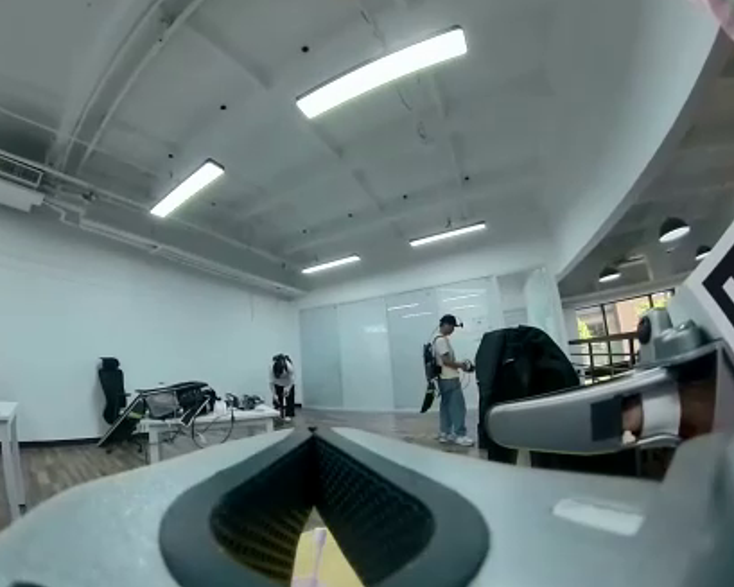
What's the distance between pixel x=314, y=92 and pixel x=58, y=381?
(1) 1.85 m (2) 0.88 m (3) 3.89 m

3

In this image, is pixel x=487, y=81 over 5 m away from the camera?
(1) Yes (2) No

2

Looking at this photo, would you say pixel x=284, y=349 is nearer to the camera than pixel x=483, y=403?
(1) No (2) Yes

1

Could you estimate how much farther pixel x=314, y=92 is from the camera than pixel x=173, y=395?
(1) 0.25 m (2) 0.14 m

1

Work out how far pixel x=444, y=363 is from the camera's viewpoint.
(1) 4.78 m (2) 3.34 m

2

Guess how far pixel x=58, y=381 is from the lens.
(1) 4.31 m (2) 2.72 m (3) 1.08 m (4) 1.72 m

4

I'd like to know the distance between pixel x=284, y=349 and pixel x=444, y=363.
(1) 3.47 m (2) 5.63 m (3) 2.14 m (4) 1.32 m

1

